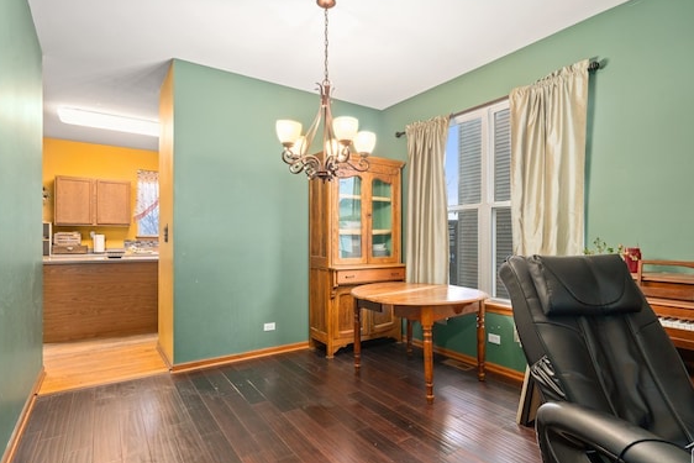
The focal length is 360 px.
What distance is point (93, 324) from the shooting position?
437cm

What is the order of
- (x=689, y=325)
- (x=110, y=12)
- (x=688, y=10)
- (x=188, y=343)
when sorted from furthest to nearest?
(x=188, y=343) → (x=110, y=12) → (x=688, y=10) → (x=689, y=325)

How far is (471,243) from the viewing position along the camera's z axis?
140 inches

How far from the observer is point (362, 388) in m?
2.84

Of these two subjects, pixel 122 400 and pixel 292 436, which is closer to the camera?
pixel 292 436

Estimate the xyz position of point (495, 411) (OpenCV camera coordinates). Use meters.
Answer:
(1.01, 1.22, 2.44)

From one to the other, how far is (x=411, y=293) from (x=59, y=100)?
4.55 metres

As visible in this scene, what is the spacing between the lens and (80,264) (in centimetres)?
431

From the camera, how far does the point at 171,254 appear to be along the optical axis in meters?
3.37

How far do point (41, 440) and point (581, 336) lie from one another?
289 centimetres

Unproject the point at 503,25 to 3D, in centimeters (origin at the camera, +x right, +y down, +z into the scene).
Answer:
(117, -154, 268)

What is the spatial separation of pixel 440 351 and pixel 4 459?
3.24 metres

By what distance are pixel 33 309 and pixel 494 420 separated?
3379mm

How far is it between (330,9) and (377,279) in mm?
2487

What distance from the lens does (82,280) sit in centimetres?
431

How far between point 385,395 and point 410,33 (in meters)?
2.78

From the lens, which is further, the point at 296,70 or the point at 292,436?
the point at 296,70

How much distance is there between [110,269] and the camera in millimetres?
4451

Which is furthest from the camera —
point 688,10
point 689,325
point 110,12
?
point 110,12

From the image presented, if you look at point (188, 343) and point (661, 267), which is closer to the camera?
point (661, 267)

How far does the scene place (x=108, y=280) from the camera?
4448 mm

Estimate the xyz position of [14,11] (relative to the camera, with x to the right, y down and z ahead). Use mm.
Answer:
(-1873, -1241, 2110)

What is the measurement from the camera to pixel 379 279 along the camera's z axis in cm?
387
